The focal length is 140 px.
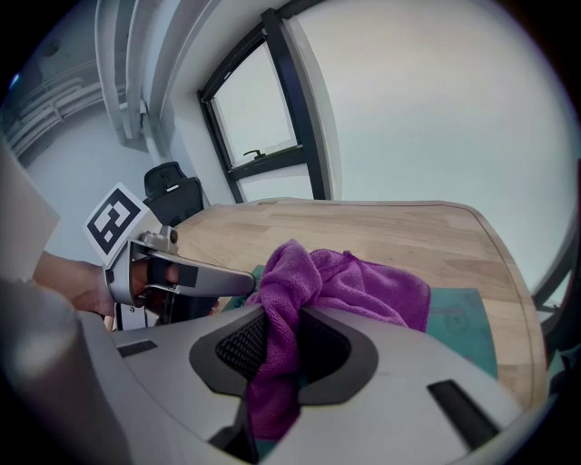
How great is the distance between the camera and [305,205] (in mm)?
420

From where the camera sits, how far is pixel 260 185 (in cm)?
108.9

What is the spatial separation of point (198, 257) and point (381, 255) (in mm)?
412

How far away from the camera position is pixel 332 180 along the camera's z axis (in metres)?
0.750

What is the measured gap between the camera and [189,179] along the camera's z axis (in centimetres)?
93.9

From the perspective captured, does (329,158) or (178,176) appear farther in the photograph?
(178,176)

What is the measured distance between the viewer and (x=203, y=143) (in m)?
0.965

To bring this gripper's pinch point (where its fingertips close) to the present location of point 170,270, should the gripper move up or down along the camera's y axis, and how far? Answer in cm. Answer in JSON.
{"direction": "up", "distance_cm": 2.3}

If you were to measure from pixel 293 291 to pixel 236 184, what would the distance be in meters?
1.395

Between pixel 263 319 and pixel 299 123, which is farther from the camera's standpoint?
pixel 299 123

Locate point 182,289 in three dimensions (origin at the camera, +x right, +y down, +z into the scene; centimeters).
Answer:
(-9.3, 4.6, 9.8)

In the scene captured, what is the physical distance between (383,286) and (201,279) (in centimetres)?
16.7

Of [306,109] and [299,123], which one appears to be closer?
[306,109]

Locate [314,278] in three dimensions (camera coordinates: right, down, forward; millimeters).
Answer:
(18, 30, 95)

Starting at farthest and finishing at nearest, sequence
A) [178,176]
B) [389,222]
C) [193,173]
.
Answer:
[193,173]
[178,176]
[389,222]

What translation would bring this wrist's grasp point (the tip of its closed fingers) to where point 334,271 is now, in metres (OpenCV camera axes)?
(0.045, -0.025, 0.004)

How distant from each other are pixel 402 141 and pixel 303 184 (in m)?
0.584

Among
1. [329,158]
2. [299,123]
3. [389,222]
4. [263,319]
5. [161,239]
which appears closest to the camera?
[263,319]

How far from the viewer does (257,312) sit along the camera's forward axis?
0.079 m

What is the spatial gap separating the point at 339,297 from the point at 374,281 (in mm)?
42

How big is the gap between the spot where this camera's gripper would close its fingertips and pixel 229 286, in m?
0.054

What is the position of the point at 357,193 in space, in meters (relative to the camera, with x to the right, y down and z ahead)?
(0.381, -0.243, 0.704)

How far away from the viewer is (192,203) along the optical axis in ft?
3.353

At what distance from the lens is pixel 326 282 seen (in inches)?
4.13

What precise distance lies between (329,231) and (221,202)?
1.265m

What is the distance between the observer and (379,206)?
300mm

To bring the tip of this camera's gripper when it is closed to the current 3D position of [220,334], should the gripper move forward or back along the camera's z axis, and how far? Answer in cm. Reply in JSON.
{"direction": "back", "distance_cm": 5.3}
